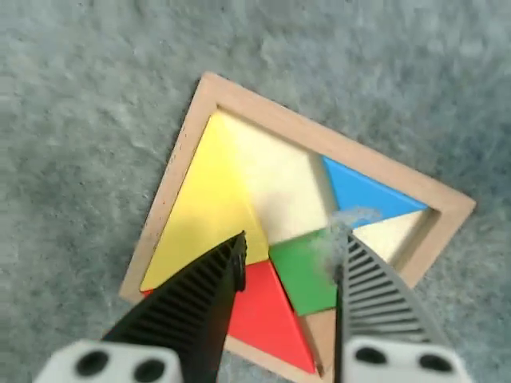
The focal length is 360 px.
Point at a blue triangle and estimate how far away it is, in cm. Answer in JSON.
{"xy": [355, 191], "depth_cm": 15.1}
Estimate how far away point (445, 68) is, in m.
0.14
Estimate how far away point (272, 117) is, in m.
0.15
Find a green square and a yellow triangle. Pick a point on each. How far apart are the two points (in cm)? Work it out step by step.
Green square: pixel (311, 291), depth ≈ 16.6 cm
Yellow triangle: pixel (211, 211), depth ≈ 16.1 cm
Gap across the image ≈ 5.9 cm
Depth gap = 16.6 − 16.1 = 0.5 cm
Total distance = √(gap across the image² + depth gap²) = √(5.9² + 0.5²) = 5.9 cm
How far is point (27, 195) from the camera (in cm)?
18.4
